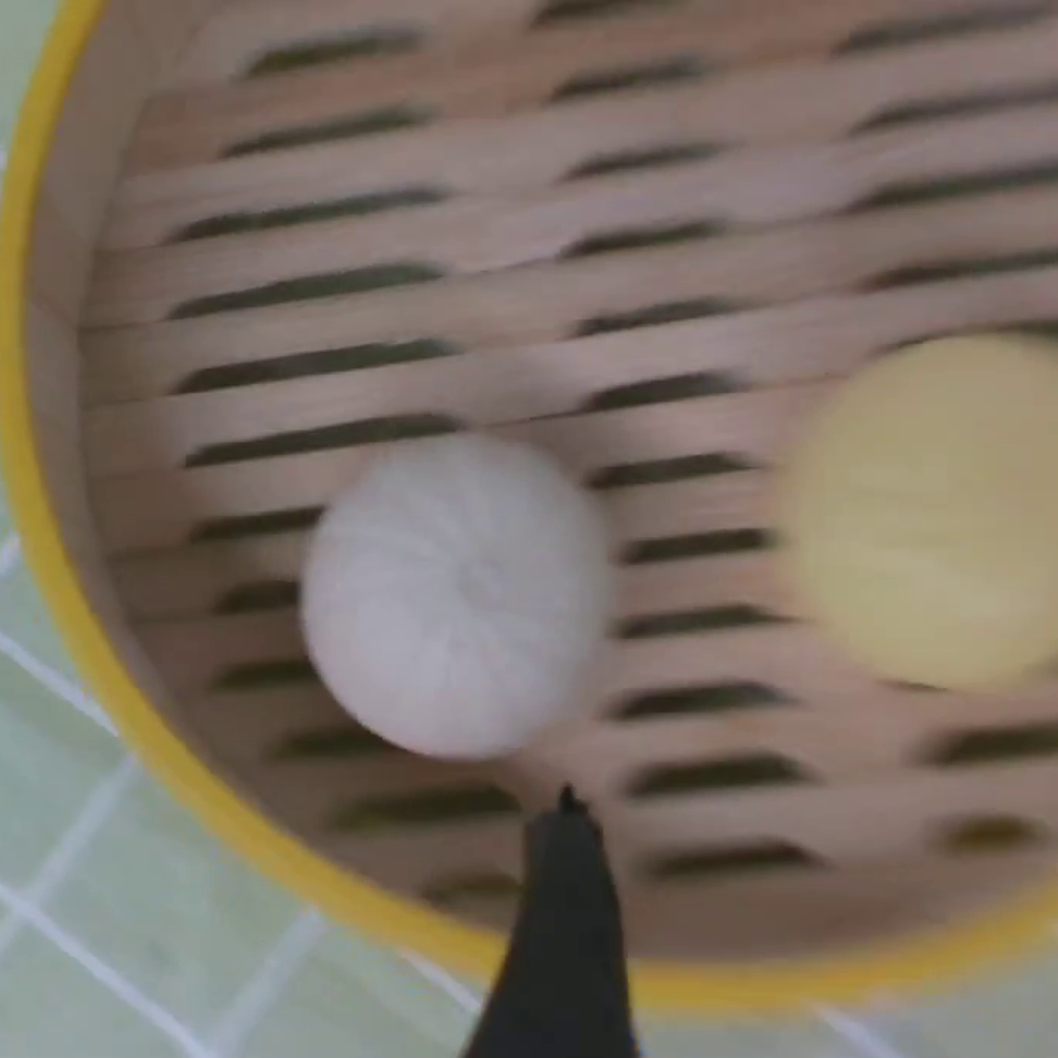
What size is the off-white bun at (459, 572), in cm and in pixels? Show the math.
Real span ≈ 5.3 cm
Edges: (430, 756), (482, 436)
Span in pixels = √((482 − 430)² + (756 − 436)²) = 324 px
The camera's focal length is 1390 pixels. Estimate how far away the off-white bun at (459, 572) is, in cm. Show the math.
Distance = focal length × real span ÷ span in pixels = 1390 × 5.3 ÷ 324 = 22.7 cm
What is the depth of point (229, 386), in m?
0.26
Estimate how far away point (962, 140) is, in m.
0.25
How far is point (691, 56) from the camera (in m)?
0.26
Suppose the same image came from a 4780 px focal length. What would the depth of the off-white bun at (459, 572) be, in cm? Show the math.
Distance = focal length × real span ÷ span in pixels = 4780 × 5.3 ÷ 324 = 78.2 cm
